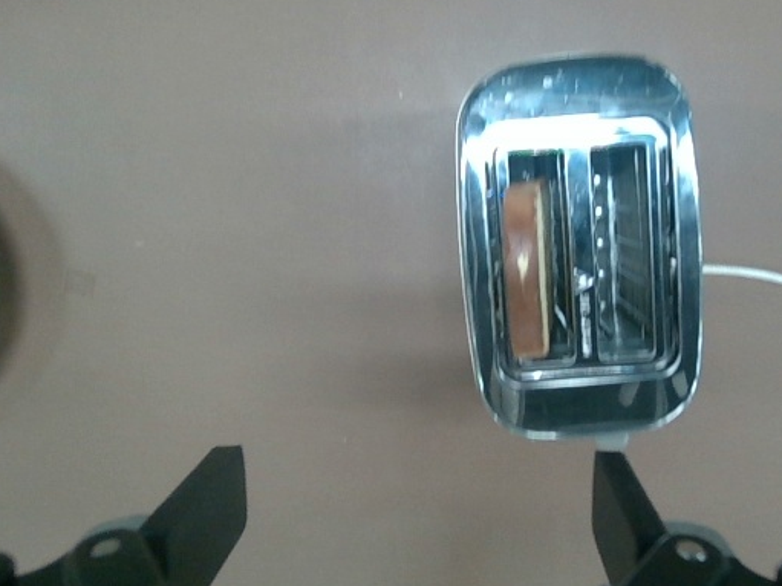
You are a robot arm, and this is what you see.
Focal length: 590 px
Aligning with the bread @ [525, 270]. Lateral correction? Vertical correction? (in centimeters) 4.7 to the right, then 2.8 up
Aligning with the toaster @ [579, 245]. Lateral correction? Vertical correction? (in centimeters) 8.7 to the right, then 3.6 up
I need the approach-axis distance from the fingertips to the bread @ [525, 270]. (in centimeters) 17.3
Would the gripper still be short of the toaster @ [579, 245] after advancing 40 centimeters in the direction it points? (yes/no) no
